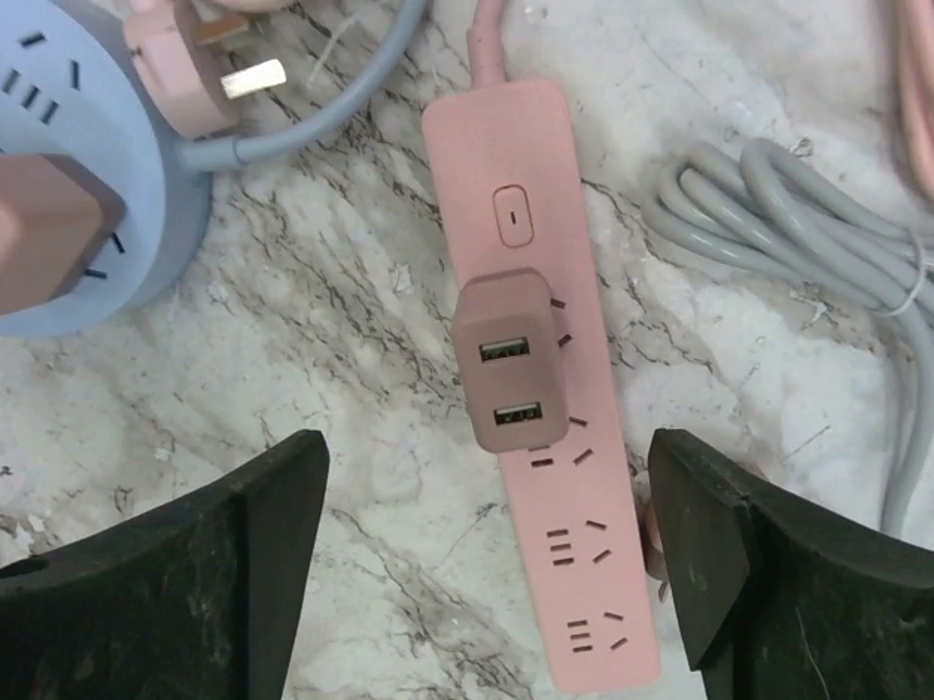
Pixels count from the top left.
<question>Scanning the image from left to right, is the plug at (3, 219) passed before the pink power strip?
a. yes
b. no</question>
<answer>a. yes</answer>
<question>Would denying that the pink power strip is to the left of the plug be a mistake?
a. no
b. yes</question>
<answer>a. no</answer>
